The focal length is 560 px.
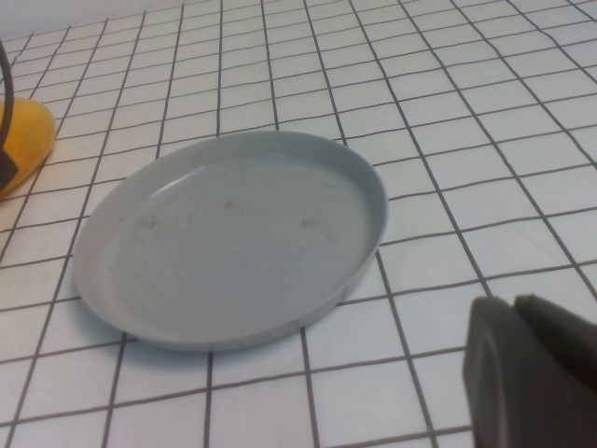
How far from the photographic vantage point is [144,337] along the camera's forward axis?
29.8 cm

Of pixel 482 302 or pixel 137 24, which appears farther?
pixel 137 24

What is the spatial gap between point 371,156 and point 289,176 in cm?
6.4

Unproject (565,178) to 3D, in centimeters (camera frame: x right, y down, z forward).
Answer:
(17.1, -3.7, 36.3)

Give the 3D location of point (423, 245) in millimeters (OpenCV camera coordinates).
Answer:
(76, 6, 338)

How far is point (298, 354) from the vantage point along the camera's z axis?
0.962 ft

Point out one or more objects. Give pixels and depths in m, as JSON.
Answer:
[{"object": "grey plate", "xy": [233, 244], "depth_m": 0.367}]

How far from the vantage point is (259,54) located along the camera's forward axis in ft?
1.99

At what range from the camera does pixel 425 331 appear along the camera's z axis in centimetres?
29.0

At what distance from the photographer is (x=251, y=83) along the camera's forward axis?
55.5 cm

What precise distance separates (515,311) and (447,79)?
1.376 feet

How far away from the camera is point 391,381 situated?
27.1 centimetres

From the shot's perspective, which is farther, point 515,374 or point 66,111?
point 66,111

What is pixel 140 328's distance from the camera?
318mm

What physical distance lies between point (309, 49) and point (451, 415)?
43.9 centimetres

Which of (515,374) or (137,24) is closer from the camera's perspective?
(515,374)

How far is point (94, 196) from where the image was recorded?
0.45 metres

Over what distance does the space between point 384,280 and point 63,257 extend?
0.737ft
